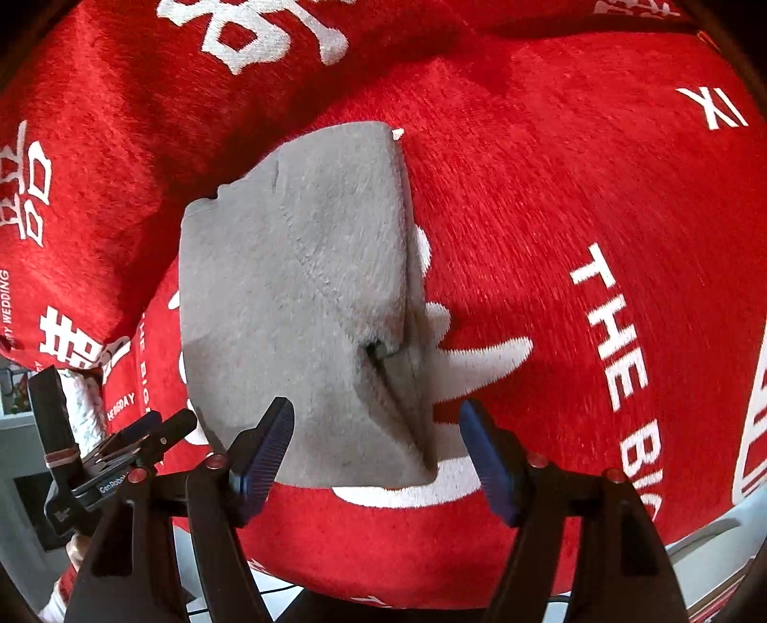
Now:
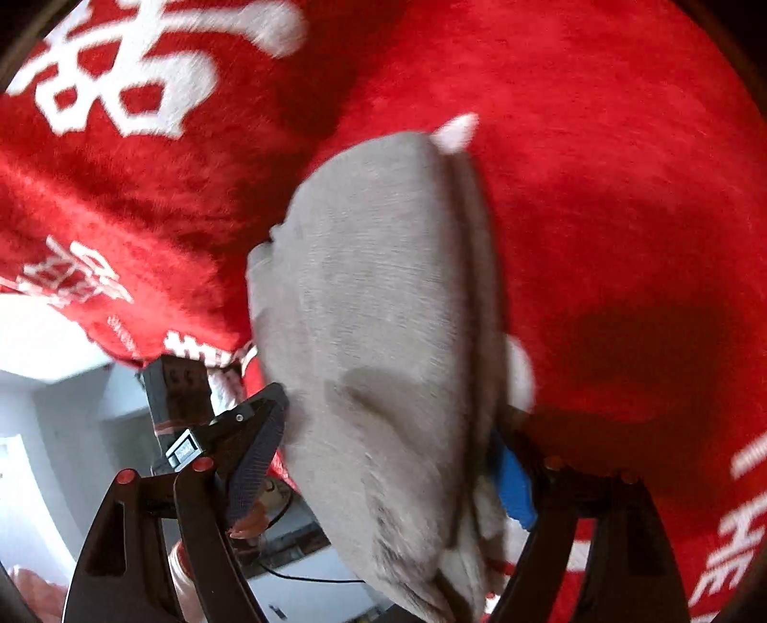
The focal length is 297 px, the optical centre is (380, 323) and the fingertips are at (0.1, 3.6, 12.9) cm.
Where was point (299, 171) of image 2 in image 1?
[270, 143]
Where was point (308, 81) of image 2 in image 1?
[321, 84]
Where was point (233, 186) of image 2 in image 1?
[229, 132]
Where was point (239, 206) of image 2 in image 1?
[218, 152]
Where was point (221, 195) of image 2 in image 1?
[217, 135]
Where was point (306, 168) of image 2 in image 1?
[276, 142]
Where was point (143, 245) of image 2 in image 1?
[121, 154]
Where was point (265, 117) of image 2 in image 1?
[285, 92]
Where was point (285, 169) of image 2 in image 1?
[264, 138]
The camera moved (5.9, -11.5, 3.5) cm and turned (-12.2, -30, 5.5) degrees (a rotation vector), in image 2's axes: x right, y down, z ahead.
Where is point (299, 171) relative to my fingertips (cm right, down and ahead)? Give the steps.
Same point in image 1: (270, 143)
Lens distortion: too large to triangulate
Depth by eye ≈ 19.4 cm
Right of the camera ≈ -6.0 cm
Down from the camera ≈ -11.3 cm
Offset = (right, down, depth) - fingertips = (-6.0, -11.3, 19.4) - (0.1, 3.6, 12.9) = (-6.1, -14.9, 6.5) cm
Between the fingers? no
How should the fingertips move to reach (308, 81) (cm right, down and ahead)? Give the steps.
Same point in image 1: (321, 84)
Lens distortion: too large to triangulate
Depth by eye ≈ 11.7 cm
Right of the camera ≈ -3.9 cm
Down from the camera ≈ -13.1 cm
Offset = (right, down, depth) - fingertips = (-3.9, -13.1, 11.7) - (0.1, 3.6, 12.9) = (-4.0, -16.7, -1.2) cm
Between the fingers? no
